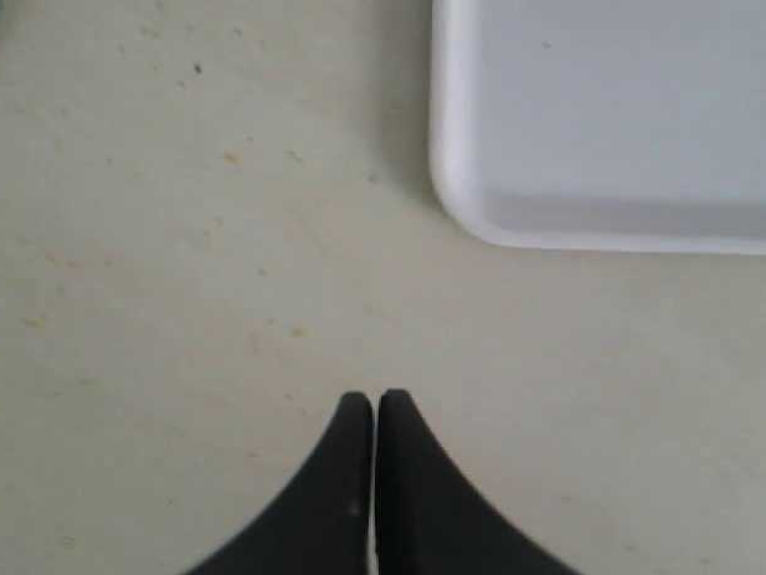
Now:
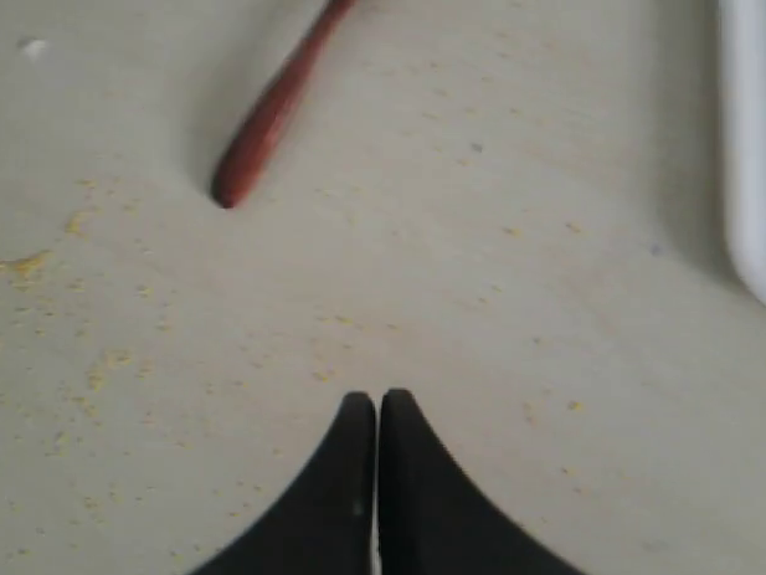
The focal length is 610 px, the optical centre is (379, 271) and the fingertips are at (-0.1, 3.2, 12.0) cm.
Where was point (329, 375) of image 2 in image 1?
[43, 322]
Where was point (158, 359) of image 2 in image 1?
out of view
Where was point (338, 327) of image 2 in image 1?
[48, 267]
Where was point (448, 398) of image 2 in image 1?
[174, 335]
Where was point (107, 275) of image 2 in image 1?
out of view
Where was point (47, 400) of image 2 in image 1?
out of view
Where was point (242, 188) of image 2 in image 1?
out of view
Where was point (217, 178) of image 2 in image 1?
out of view
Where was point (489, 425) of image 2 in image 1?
[216, 359]
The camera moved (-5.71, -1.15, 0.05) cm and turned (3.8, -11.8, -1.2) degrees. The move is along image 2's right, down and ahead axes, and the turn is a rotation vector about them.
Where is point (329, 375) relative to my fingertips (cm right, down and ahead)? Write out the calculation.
In image 1: (43, 322)
Lens distortion: small
Corrected for the turn = (43, 322) rotated by (-3.8, 11.8, 1.2) degrees = (189, 352)
Parallax in x = 189 − 329 = -140 px
Pixels from centre = 189 − 379 = -190 px
Depth = (focal length × move right − pixels from centre × move ahead) ÷ parallax = (610 × (-5.71) − (-190) × 0.05) ÷ (-140) = (-3483.1 − (-9.5)) ÷ (-140) = -3473.6 ÷ (-140) = 24.8 cm
Right of the camera = (x − centre x) × depth ÷ focal length = (329 − 379) × 24.8 ÷ 610 = -2.0 cm
Down from the camera = (y − centre y) × depth ÷ focal length = (375 − 271) × 24.8 ÷ 610 = 4.2 cm
From the fingertips = (right, down, depth) − fingertips = (-2.0, 4.2, 24.8) − (-0.1, 3.2, 12.0) = (-1.9, 1.0, 12.8) cm
Between the fingers? no
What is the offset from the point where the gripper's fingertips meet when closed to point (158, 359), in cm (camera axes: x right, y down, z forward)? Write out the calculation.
In image 1: out of view, so can't triangulate
Estimated depth ≈ 26.0 cm
Right of the camera = (x − centre x) × depth ÷ focal length = (158 − 379) × 26.0 ÷ 610 = -9.4 cm
Down from the camera = (y − centre y) × depth ÷ focal length = (359 − 271) × 26.0 ÷ 610 = 3.8 cm
From the fingertips = (right, down, depth) − fingertips = (-9.4, 3.8, 26.0) − (-0.1, 3.2, 12.0) = (-9.3, 0.6, 14.0) cm
Between the fingers? no
